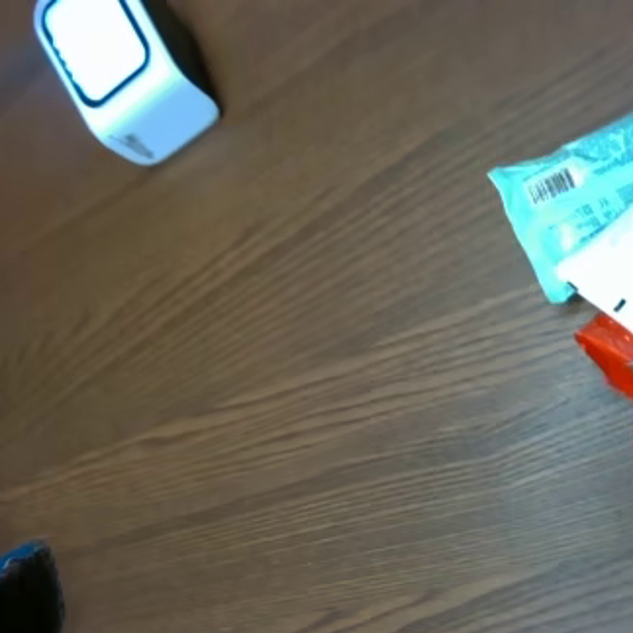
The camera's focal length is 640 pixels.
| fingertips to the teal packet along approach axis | 28.1 centimetres. |
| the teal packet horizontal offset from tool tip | Right 11.0 centimetres. |
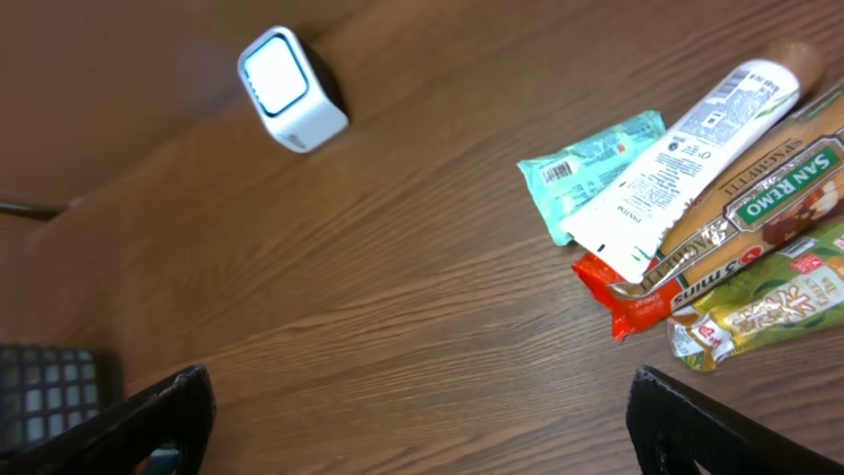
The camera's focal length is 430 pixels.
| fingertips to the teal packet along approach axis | 29.0 centimetres. |
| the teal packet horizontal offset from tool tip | Right 12.8 centimetres. |
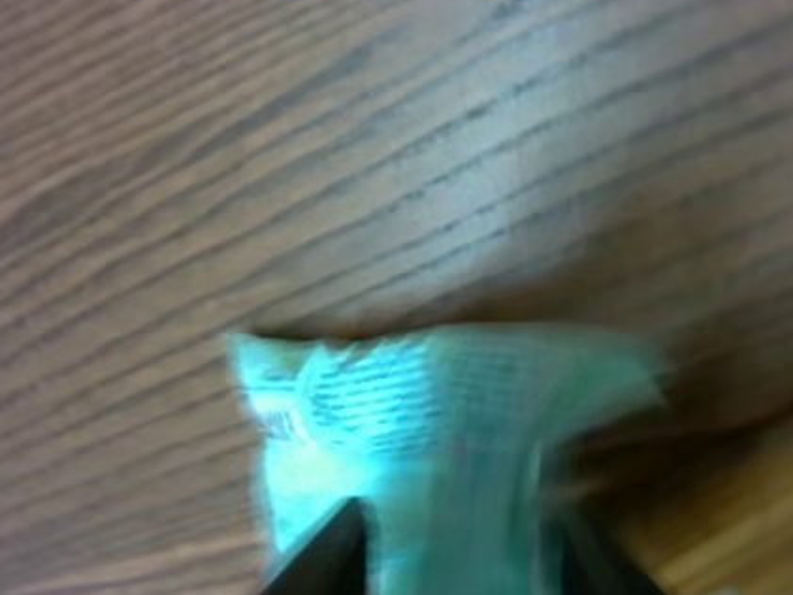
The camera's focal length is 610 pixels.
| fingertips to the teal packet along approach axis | 6.4 centimetres. |
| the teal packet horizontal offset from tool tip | Left 1.3 centimetres. |
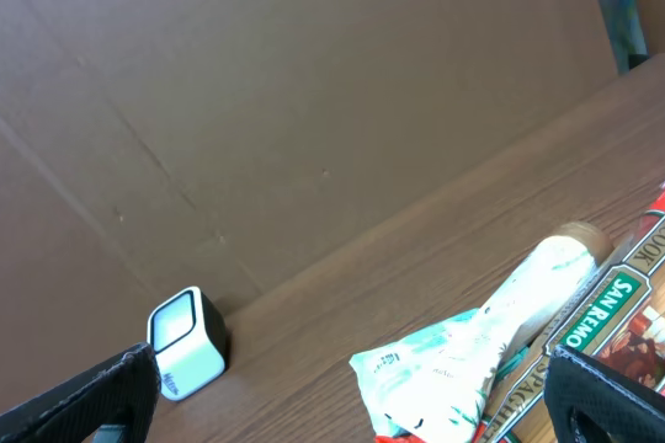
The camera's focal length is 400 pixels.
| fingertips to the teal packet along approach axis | 16.7 centimetres. |
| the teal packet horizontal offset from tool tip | Right 2.7 centimetres. |
